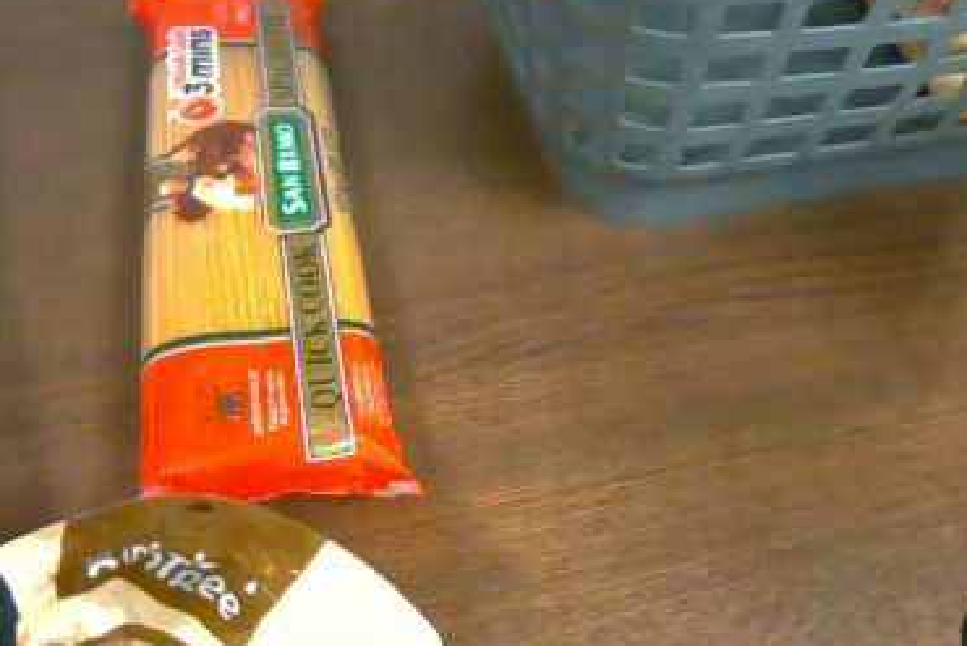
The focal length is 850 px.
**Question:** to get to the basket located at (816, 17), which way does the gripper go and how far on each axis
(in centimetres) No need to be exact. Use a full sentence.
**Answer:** The TCP reaches the basket after a tool-frame translation of 10 cm right, 3 cm up and 26 cm forward.

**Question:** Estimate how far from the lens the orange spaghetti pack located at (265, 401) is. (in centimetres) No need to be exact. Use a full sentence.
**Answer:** Measured from the camera, the orange spaghetti pack is 29 cm away.

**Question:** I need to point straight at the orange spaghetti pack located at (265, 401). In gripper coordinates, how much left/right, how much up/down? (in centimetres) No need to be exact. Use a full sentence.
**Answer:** Aligning the claw with the orange spaghetti pack located at (265, 401) in the tool frame takes 9 cm left and 8 cm down.

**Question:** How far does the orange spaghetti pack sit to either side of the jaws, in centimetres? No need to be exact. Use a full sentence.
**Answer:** Laterally, the orange spaghetti pack lies away from the gripper tips by 9 cm left.

